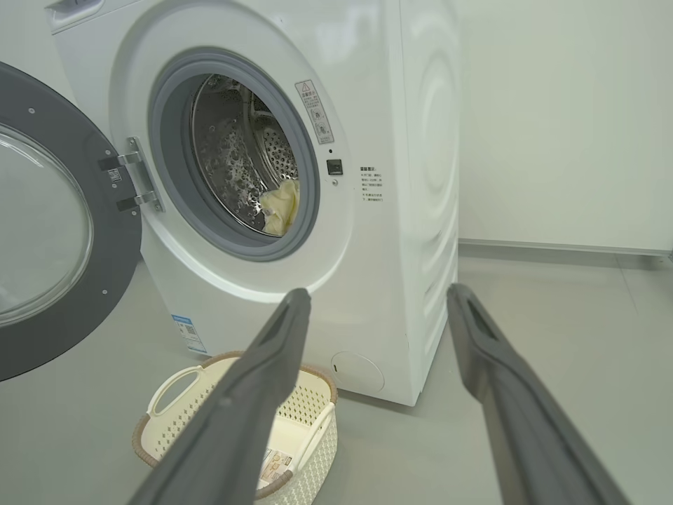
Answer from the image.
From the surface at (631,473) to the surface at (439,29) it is 71.7 cm.
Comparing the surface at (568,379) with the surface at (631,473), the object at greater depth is the surface at (568,379).
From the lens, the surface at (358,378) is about 62.8 cm away.
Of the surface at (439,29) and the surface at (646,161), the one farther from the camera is the surface at (646,161).
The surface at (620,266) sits 92.3 cm from the camera.
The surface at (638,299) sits 78.9 cm from the camera.
